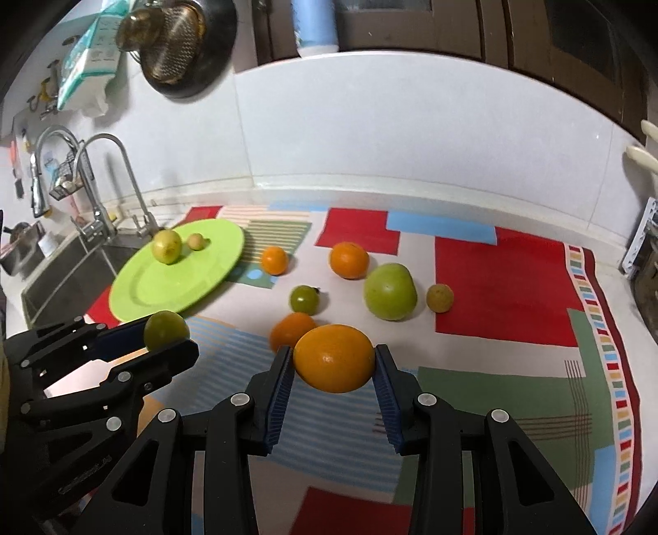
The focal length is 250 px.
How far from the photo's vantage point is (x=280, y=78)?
267 mm

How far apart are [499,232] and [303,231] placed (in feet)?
0.92

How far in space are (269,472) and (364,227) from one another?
0.30m

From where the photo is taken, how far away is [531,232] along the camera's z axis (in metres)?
0.29

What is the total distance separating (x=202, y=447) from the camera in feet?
0.21

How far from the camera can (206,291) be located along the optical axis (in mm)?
249

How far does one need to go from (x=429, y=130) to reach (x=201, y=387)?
38.7 centimetres

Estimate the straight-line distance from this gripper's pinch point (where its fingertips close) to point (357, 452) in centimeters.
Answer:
8.1

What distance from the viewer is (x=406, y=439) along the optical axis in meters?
0.06

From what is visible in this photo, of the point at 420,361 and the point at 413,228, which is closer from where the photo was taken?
the point at 420,361

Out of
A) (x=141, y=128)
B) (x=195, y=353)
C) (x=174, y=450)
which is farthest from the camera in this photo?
(x=141, y=128)

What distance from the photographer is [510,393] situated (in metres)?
0.15

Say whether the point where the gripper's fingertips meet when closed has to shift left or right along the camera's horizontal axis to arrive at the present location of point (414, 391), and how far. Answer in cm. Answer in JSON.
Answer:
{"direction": "right", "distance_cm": 2.9}

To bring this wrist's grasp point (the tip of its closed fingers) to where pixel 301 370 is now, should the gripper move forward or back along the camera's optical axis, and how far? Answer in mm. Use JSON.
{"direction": "back", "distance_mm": 22}

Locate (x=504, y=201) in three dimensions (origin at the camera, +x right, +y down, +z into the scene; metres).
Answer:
(0.249, -0.119, 0.293)

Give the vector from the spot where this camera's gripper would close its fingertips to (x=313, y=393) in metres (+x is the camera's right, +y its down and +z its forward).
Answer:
(-0.015, 0.047, 0.051)

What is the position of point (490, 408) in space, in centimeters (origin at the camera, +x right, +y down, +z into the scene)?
(12.2, 9.7, 15.1)

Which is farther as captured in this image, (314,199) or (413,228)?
(314,199)

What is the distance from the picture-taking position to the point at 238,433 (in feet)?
0.21

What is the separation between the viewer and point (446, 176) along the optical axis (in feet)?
1.01

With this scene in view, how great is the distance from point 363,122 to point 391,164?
72mm

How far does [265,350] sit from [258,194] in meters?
0.29

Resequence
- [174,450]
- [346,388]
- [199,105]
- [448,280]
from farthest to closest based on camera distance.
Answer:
1. [199,105]
2. [448,280]
3. [346,388]
4. [174,450]

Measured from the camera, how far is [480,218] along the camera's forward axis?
1.018ft

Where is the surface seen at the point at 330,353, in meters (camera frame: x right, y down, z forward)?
(-0.001, 0.029, 0.103)

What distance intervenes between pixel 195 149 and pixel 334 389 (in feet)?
1.58

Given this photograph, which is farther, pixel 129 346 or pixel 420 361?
pixel 420 361
